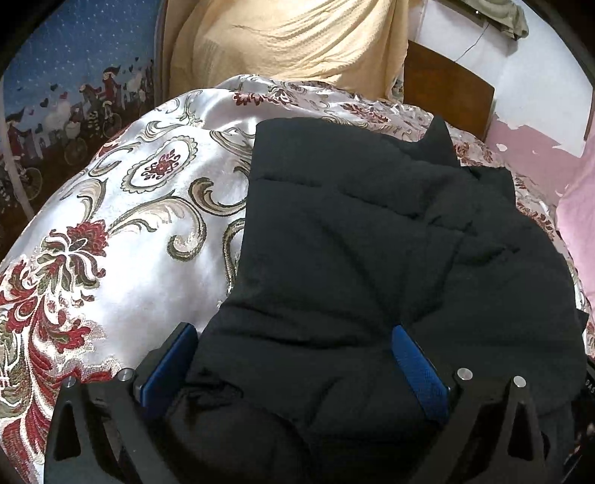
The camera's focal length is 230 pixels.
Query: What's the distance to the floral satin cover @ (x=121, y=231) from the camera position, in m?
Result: About 0.111 meters from the camera.
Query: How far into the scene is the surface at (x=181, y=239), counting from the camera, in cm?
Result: About 11.8 centimeters from the camera.
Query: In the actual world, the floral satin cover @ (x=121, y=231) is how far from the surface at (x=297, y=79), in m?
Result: Around 0.845 meters, point to point.
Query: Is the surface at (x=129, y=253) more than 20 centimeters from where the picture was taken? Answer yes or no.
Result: no
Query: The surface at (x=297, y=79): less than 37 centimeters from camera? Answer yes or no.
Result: no
